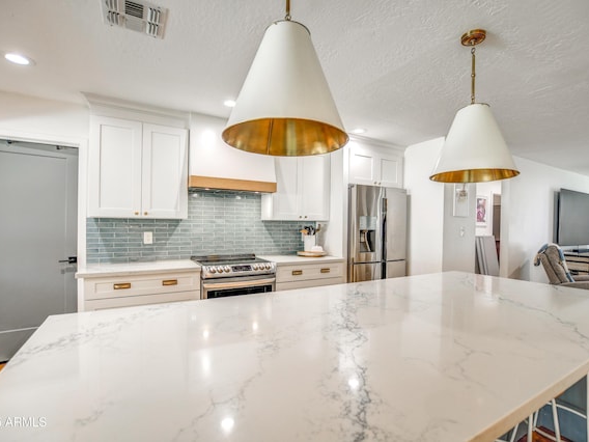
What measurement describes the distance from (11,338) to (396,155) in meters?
4.47

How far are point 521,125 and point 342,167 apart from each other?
74.0 inches

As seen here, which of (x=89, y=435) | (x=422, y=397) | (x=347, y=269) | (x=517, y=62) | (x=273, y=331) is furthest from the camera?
(x=347, y=269)

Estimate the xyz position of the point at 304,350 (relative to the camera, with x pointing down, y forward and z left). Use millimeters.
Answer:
(381, 874, -30)

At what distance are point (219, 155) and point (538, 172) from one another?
5193mm

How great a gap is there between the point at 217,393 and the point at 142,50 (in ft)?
6.70

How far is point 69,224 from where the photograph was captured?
9.43 feet

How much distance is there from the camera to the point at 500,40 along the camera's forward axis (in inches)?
64.9

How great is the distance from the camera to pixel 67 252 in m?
2.87

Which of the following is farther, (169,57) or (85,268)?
(85,268)

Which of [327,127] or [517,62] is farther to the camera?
[517,62]

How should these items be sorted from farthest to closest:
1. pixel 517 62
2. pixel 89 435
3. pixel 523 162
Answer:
pixel 523 162 > pixel 517 62 > pixel 89 435

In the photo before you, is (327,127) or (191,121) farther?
(191,121)

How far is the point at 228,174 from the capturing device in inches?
117

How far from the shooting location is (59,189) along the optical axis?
2.84m

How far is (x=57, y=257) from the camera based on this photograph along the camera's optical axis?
112 inches

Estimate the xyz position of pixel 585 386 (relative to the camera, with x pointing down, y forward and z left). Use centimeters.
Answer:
(84, 146, -148)

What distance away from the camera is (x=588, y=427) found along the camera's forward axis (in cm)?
111

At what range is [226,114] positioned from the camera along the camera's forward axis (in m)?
2.92

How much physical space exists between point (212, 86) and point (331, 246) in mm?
2178

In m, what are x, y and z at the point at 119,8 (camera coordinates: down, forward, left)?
(-1.06, 1.52, 0.87)

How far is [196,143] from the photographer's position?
2886 mm

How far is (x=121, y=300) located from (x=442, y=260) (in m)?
3.24
